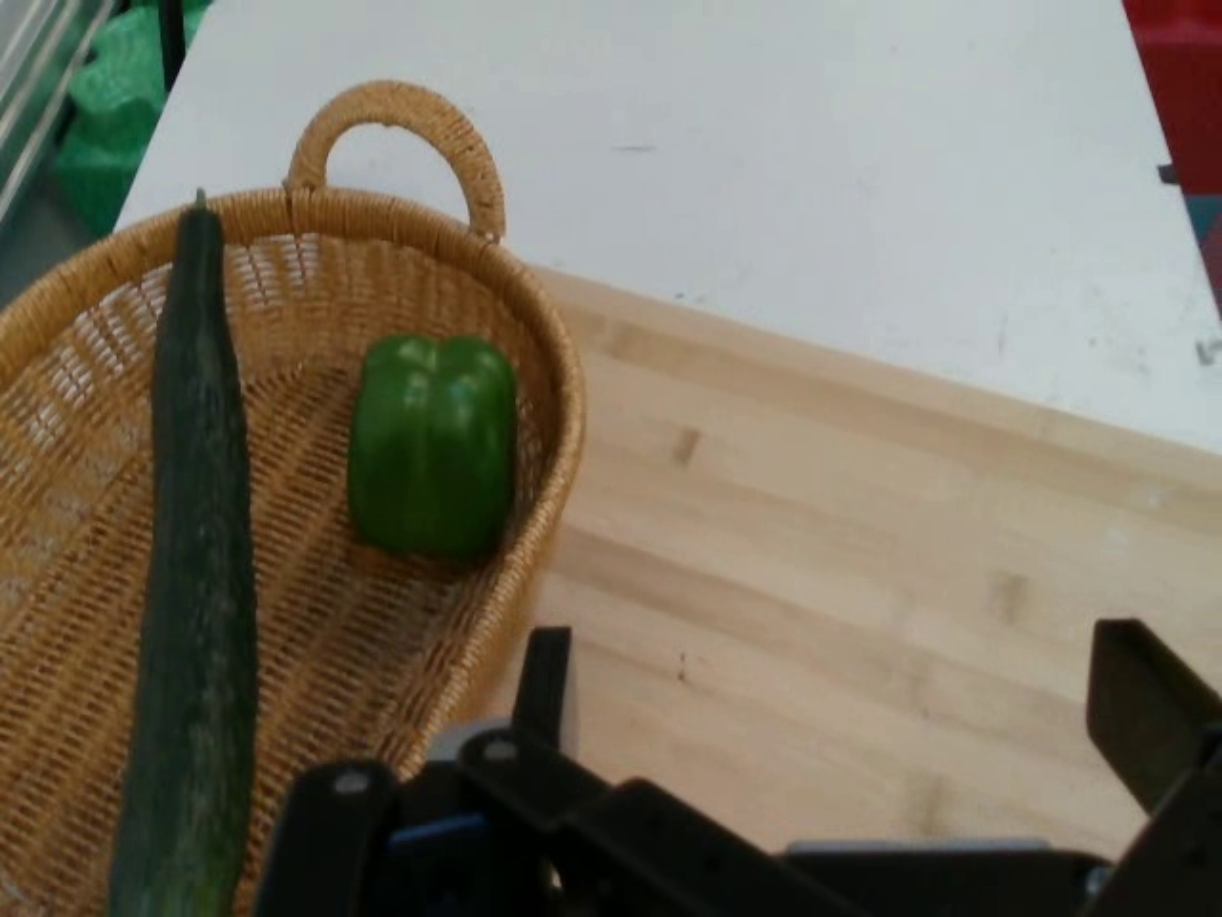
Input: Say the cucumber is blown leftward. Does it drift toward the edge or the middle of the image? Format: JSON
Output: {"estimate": "the edge"}
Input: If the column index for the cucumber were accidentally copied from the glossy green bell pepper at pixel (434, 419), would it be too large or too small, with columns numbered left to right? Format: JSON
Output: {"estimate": "too large"}
